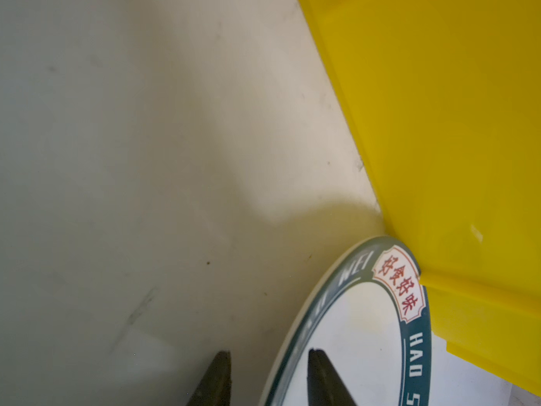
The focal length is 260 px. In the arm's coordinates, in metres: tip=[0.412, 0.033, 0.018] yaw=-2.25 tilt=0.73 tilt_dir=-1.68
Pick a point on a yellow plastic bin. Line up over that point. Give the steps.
Yellow plastic bin: at (488, 127)
Where the gripper would land: (249, 350)
Gap right in the image ≈ 0.057 m
Gap up in the image ≈ 0.078 m
Image right, in the arm's axes = (cos(yaw), sin(yaw)) = (cos(-2.25), sin(-2.25)) = (-0.628, -0.778)
Image up, in the arm's axes = (-sin(yaw), cos(yaw)) = (0.778, -0.628)
Move = gap right × image right + gap up × image up = 0.057 × (-0.628, -0.778) + 0.078 × (0.778, -0.628) = (0.025, -0.093) m
Goal = tip + move = (0.412, 0.033) + (0.025, -0.093) = (0.437, -0.060) m
Length of the move = √(0.025² + (-0.093)²) = 0.096 m
Lined up already (within 0.02 m)? 0.096 ≥ 0.02, so no
